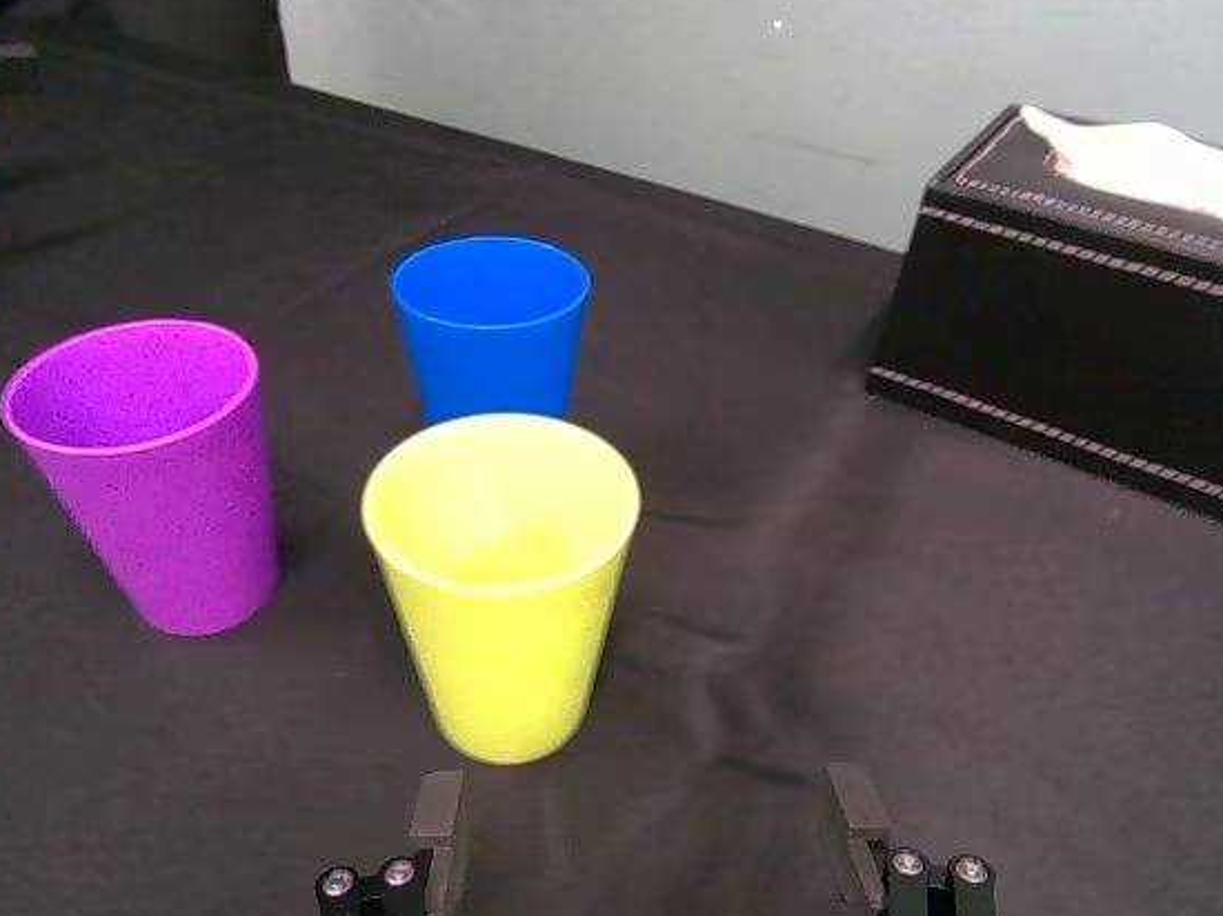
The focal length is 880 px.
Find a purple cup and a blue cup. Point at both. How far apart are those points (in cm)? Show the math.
Purple cup: pixel (138, 416), depth ≈ 27.1 cm
Blue cup: pixel (488, 305), depth ≈ 32.6 cm
Gap across the image ≈ 11.3 cm
Depth gap = 32.6 - 27.1 = 5.5 cm
Straight-line distance = √(gap across the image² + depth gap²) = √(11.3² + 5.5²) = 12.6 cm
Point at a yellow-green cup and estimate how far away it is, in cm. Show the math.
Pixel: (499, 516)
Opposite edges: (468, 418), (581, 720)
Span in pixels = √((581 - 468)² + (720 - 418)²) = 322 px
Actual span ≈ 9.0 cm
Depth = focal length · actual span / span in pixels = 880 · 9.0 / 322 = 24.6 cm
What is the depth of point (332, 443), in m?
0.35
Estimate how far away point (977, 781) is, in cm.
25.1
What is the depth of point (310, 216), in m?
0.51
